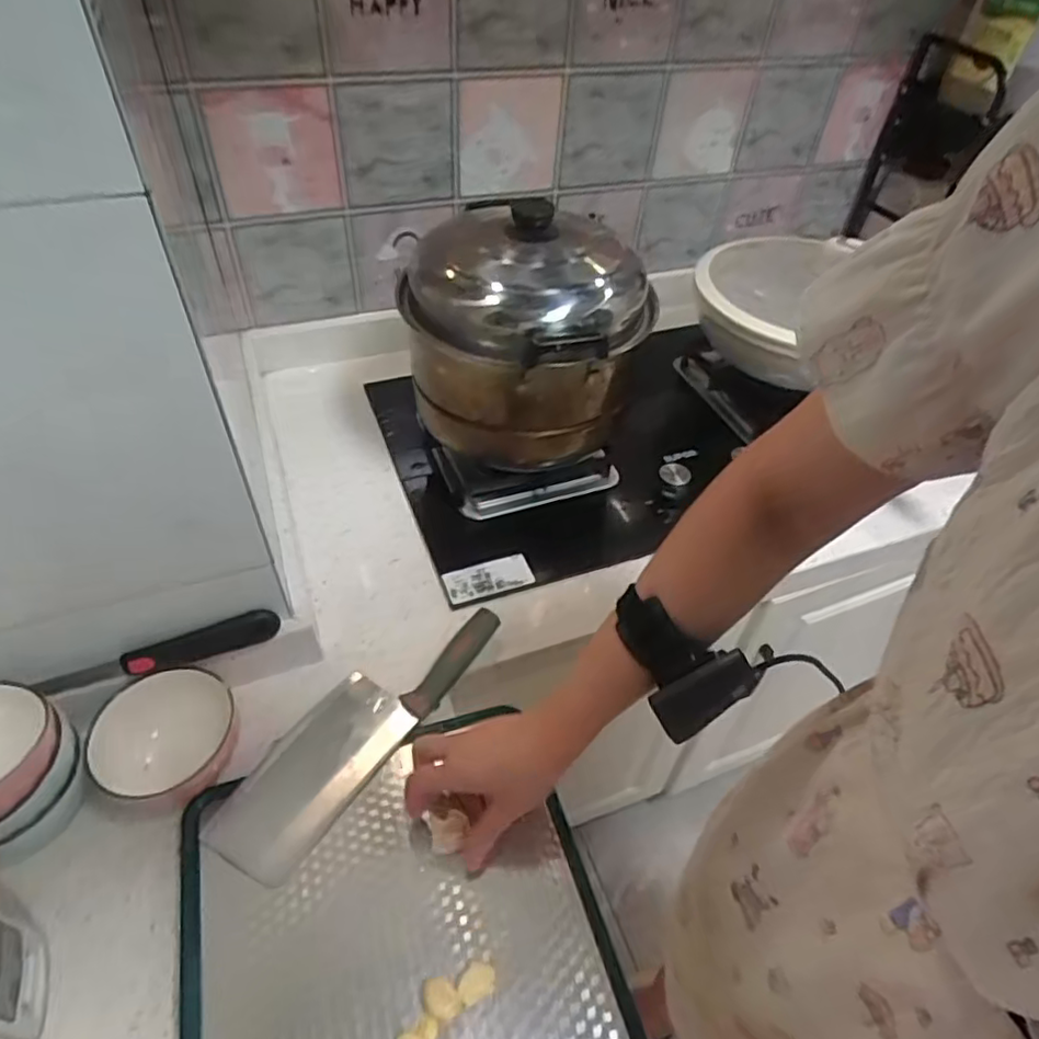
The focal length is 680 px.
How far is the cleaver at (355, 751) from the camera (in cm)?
61.7
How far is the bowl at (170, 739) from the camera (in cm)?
57.6
